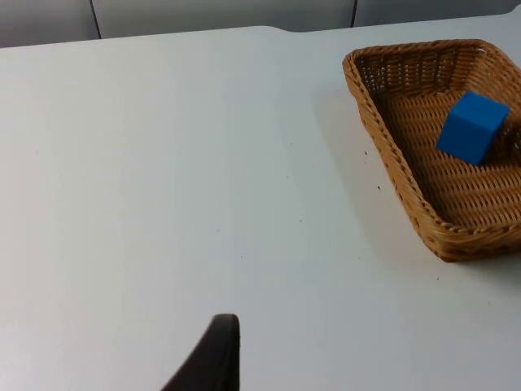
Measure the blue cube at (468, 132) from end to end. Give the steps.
Real size ≈ 6.9 cm
Edge pixels: (457, 157), (485, 97)
Size in the image = sqrt((485 - 457)^2 + (157 - 97)^2) = 66 px
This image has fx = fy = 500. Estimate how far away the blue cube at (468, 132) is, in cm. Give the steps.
Distance from the camera = focal length * real size / size in the image = 500 * 6.9 / 66 = 52.3 cm
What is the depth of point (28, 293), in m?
0.45
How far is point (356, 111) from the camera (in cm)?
63.1
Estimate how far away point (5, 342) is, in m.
0.42
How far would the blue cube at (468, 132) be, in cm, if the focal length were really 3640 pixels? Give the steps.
Distance from the camera = focal length * real size / size in the image = 3640 * 6.9 / 66 = 380.5 cm
